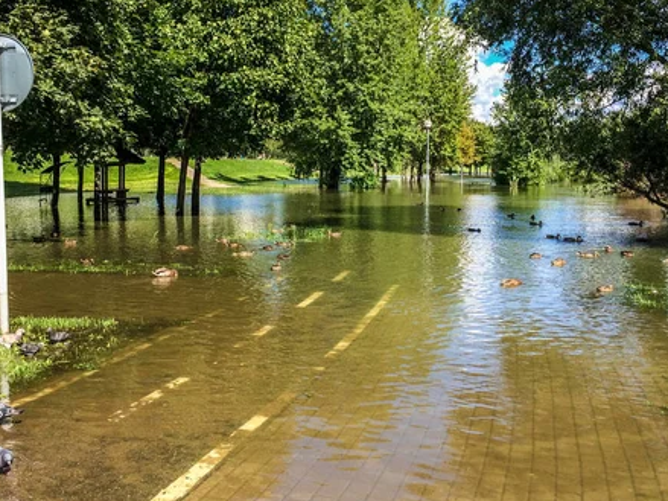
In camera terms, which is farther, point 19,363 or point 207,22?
point 207,22

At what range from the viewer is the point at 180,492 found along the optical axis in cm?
487

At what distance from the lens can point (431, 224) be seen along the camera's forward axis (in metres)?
29.2

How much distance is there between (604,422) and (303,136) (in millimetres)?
34282

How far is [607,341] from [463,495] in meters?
5.65

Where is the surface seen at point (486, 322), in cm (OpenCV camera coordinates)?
(235, 110, 1101)

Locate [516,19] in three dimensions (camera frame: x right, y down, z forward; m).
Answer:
(5.70, -7.23, 21.86)

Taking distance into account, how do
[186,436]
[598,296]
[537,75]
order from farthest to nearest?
[537,75], [598,296], [186,436]

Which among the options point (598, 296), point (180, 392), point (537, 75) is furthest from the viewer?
point (537, 75)

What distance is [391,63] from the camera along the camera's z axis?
49.5 metres

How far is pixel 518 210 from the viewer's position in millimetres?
39686

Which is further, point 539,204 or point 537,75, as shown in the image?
point 539,204

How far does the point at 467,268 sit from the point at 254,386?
1036 centimetres

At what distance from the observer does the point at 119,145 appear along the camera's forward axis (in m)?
29.3

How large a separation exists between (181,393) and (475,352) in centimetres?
391

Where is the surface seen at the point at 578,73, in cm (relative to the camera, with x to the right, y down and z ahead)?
(709, -512, 2043)

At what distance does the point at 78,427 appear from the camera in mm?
6055

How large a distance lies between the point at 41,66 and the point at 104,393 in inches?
399

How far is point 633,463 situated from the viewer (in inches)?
223

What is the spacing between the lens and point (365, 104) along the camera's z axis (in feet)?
143

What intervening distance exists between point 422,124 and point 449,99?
785cm

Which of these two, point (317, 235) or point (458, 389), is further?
point (317, 235)

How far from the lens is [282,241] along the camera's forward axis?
2214 centimetres
